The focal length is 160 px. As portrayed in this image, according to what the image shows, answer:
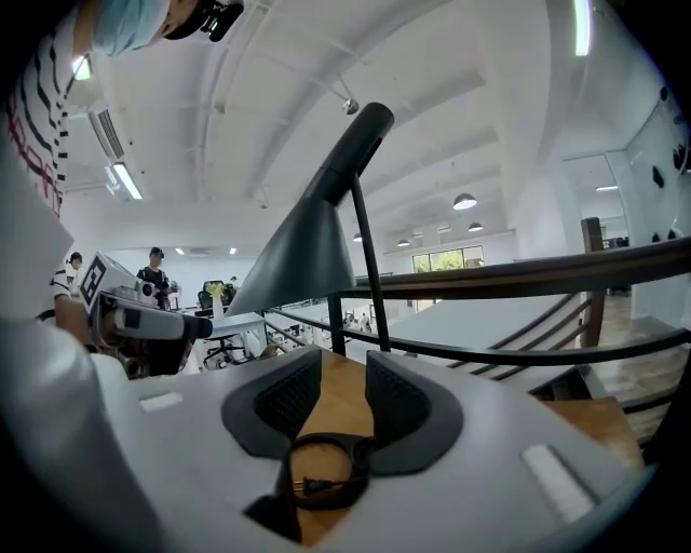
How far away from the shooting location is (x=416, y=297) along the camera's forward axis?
1.517 ft

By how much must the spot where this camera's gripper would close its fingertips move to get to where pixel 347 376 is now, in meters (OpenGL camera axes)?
(0.027, -0.293, -0.383)

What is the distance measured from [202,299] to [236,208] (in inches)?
144.48

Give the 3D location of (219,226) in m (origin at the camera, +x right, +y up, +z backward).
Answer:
(-4.051, 1.544, -4.626)

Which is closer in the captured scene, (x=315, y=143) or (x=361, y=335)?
(x=361, y=335)

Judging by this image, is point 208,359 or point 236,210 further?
point 236,210

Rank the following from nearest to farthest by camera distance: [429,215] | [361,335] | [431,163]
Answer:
[361,335], [431,163], [429,215]

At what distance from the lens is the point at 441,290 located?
0.392 m

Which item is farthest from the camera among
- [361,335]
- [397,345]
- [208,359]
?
[208,359]

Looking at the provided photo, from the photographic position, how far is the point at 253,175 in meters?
3.664

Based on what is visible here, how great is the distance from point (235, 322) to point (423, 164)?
5136mm

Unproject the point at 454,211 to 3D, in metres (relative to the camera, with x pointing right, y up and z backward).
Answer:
(4.295, 2.331, -5.273)

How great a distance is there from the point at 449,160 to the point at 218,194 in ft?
21.261

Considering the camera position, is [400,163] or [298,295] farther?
[400,163]

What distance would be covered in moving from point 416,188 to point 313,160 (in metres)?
3.291

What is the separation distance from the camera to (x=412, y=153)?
335.8 centimetres

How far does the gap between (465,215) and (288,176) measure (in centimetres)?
625.1

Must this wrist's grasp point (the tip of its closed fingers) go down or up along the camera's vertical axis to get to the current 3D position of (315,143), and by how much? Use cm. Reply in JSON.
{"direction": "up", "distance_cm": 288.9}

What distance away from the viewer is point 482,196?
4.217m

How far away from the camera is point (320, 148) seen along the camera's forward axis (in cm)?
319.5

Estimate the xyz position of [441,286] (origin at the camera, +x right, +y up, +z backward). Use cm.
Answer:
(25.9, -3.7, -38.4)

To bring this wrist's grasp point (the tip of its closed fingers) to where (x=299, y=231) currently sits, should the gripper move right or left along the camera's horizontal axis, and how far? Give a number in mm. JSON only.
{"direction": "left", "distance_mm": 38}

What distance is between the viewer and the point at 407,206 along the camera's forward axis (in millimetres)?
5451

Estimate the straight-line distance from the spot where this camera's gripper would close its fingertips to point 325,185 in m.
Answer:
0.180

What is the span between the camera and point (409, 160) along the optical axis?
3612 millimetres

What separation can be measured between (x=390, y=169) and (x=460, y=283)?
15.878 ft

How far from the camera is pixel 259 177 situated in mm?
3824
